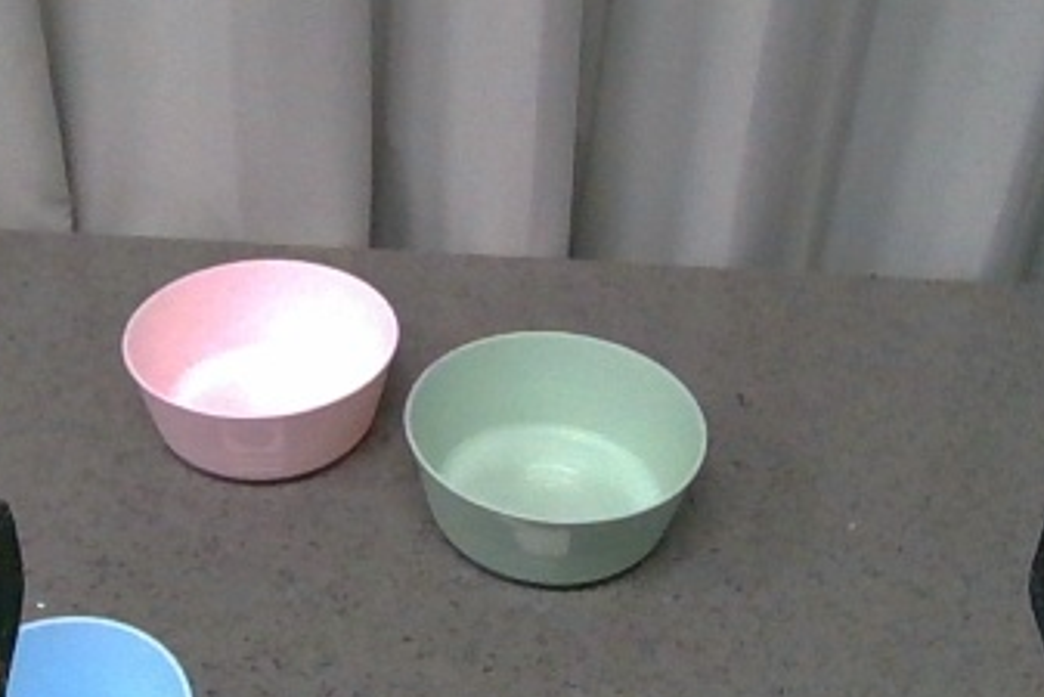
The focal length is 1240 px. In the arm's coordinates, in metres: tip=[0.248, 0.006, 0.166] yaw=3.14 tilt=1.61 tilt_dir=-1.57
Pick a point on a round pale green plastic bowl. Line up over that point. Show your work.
Round pale green plastic bowl: pixel (556, 444)
Where the gripper would land: below the picture
Error right in the picture ~ 0.053 m
Error up in the picture ~ 0.359 m
Picture right, in the arm's axes = (cos(yaw), sin(yaw)) = (cos(3.14), sin(3.14)) = (-1.000, 0.002)
Picture up, in the arm's axes = (-sin(yaw), cos(yaw)) = (-0.002, -1.000)
Move = error right * picture right + error up * picture up = 0.053 * (-1.000, 0.002) + 0.359 * (-0.002, -1.000) = (-0.054, -0.359) m
Goal = tip + move = (0.248, 0.006) + (-0.054, -0.359) = (0.194, -0.353) m
Distance to move = sqrt((-0.054)**2 + (-0.359)**2) = 0.363 m
Lined up already (within 0.02 m)? 0.363 >= 0.02, so no
